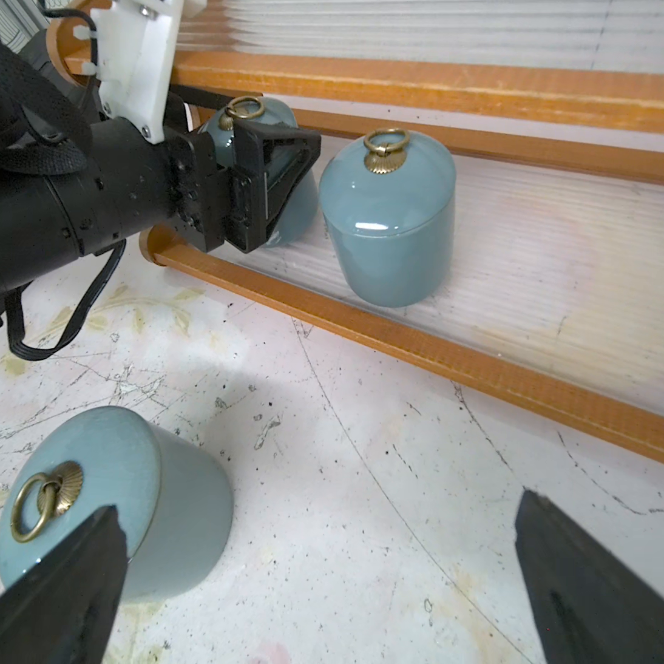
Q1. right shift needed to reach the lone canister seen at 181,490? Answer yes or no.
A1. No

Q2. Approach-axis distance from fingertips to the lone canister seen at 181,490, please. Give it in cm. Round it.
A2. 8 centimetres

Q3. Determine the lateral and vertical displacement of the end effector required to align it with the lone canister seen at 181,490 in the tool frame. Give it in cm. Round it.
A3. Left by 7 centimetres; down by 8 centimetres

